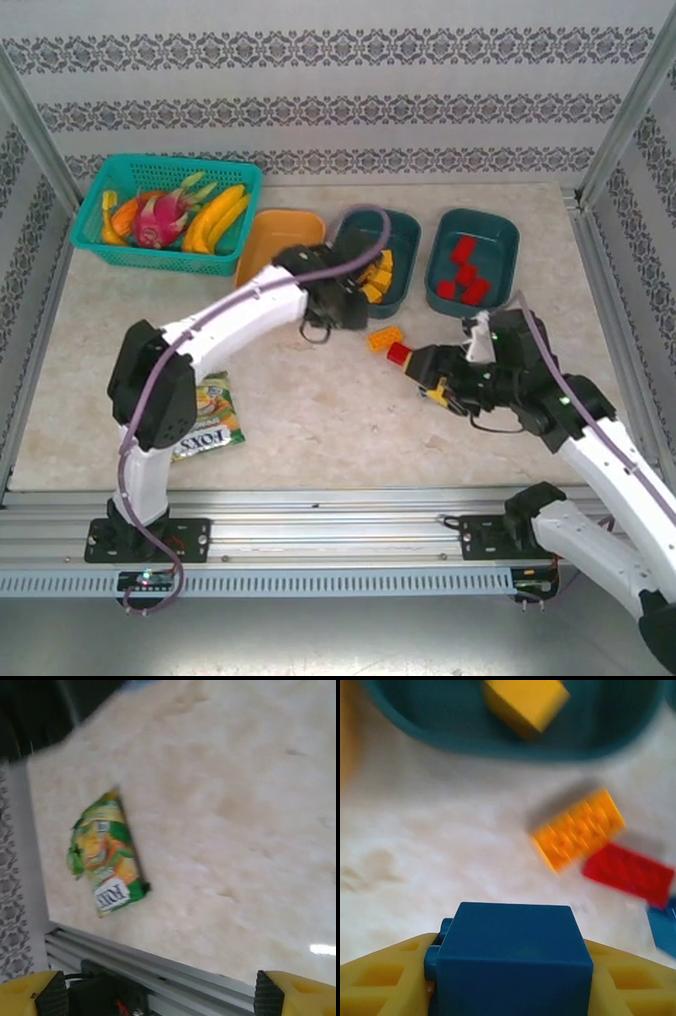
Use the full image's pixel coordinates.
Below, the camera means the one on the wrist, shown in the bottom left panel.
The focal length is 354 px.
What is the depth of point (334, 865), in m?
0.25
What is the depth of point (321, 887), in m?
0.26
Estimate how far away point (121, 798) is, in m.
0.46
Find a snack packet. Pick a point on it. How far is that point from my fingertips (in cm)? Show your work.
Where the fingertips would meet: pixel (162, 988), depth ≈ 9.3 cm
Snack packet: pixel (107, 853), depth ≈ 45.2 cm
Ahead = object depth - fingertip depth = 45.2 - 9.3 = 35.9 cm
Right of the fingertips ≈ -6.7 cm
Down from the fingertips ≈ -3.7 cm
Total distance = √(ahead² + right² + down²) = √(35.9² + (-6.7)² + (-3.7)²) = 36.7 cm
